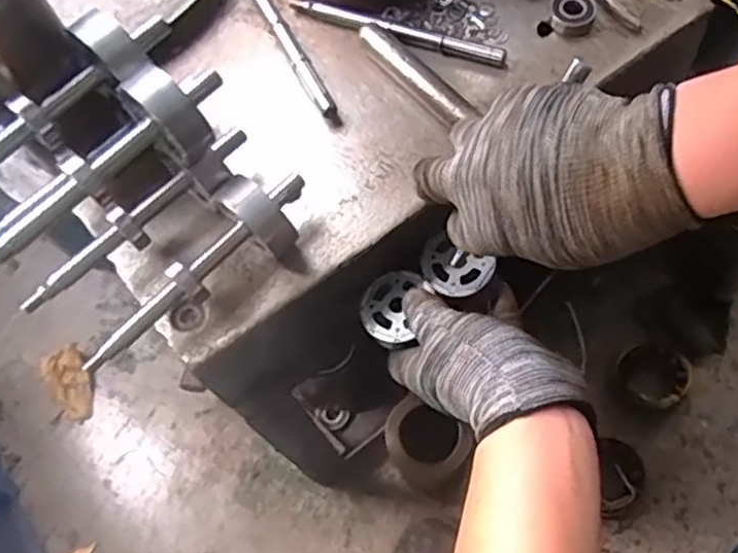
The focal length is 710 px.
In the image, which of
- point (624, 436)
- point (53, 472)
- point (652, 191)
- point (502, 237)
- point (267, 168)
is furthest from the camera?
point (53, 472)

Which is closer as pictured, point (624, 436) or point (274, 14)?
point (274, 14)

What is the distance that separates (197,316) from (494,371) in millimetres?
190

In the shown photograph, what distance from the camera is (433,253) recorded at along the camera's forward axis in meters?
0.500

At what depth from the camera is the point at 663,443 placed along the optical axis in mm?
797

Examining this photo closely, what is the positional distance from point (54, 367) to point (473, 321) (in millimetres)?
666

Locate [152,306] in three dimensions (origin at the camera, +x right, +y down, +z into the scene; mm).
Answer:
(-120, 17, 422)

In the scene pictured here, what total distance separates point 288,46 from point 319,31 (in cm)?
3.0

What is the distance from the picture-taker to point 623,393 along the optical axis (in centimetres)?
80.8

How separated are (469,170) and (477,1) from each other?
0.224 metres

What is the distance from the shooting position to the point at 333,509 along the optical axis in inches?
32.68

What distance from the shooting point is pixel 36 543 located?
0.839 m

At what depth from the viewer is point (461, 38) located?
0.517m

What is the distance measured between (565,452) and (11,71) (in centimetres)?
36.5

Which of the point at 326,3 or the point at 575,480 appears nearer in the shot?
the point at 575,480

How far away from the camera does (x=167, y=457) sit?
871 mm

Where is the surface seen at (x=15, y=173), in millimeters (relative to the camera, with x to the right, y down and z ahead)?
(-231, -68, 511)

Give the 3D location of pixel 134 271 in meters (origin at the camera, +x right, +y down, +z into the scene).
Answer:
(-0.146, -0.003, 0.476)

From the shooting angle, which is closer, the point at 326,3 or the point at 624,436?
the point at 326,3

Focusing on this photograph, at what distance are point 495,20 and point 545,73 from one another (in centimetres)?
5.9

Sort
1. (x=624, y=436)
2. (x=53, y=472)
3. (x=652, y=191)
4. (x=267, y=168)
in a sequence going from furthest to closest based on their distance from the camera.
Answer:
(x=53, y=472)
(x=624, y=436)
(x=267, y=168)
(x=652, y=191)

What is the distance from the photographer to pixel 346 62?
0.529 metres

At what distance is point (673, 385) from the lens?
799mm
